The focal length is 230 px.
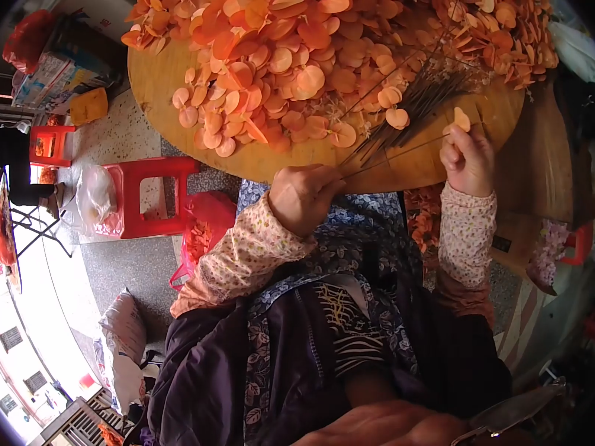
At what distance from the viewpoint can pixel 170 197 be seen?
109.3 cm

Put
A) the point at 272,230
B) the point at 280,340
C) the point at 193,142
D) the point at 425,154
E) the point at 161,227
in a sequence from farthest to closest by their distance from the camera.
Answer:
the point at 161,227
the point at 193,142
the point at 425,154
the point at 272,230
the point at 280,340

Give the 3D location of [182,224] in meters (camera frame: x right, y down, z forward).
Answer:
(-0.523, 0.007, 0.949)

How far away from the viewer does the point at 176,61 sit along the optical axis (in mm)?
293

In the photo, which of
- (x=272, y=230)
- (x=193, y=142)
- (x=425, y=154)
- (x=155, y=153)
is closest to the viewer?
(x=272, y=230)

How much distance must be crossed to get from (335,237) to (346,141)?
170mm

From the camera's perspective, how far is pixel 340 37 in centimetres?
23.5

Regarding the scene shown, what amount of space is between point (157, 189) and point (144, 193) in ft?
0.344

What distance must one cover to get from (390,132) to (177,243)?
119.4cm

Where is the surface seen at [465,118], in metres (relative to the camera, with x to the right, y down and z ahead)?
(0.181, -0.110, 0.176)

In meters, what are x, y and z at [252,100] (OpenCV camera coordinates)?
(-0.058, -0.161, 0.264)

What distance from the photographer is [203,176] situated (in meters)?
1.074

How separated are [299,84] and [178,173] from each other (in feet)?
2.633

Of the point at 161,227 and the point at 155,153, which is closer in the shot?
the point at 161,227

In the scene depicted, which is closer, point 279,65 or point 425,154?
point 279,65

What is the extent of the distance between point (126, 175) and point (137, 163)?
7.3 cm

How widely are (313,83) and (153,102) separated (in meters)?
0.291

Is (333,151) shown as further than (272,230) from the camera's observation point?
Yes

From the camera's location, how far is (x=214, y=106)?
0.289m

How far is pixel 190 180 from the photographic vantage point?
1.084 meters

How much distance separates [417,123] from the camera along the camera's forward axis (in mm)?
271

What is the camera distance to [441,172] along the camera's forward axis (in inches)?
11.17

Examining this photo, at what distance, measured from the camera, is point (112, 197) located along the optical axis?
1.941ft
